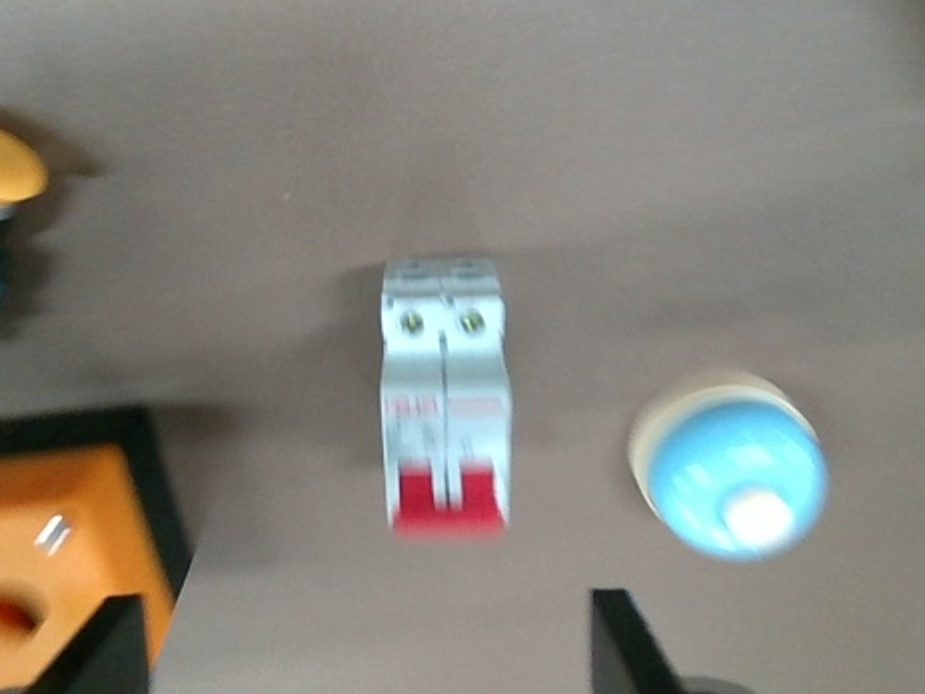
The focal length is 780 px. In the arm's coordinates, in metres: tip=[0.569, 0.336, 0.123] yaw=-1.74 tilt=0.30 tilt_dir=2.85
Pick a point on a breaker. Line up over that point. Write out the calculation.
Breaker: at (446, 425)
Where the gripper would land: (388, 446)
Offset right in the picture ≈ 0.017 m
Offset up in the picture ≈ 0.007 m
Picture right, in the arm's axes = (cos(yaw), sin(yaw)) = (cos(-1.74), sin(-1.74)) = (-0.168, -0.986)
Picture up, in the arm's axes = (-sin(yaw), cos(yaw)) = (0.986, -0.168)
Move = offset right × picture right + offset up × picture up = 0.017 × (-0.168, -0.986) + 0.007 × (0.986, -0.168) = (0.004, -0.018) m
Target = tip + move = (0.569, 0.336) + (0.004, -0.018) = (0.573, 0.318) m
Length of the move = √(0.004² + (-0.018)²) = 0.018 m
Lined up to begin with (within 0.02 m)? 0.018 < 0.02, so yes
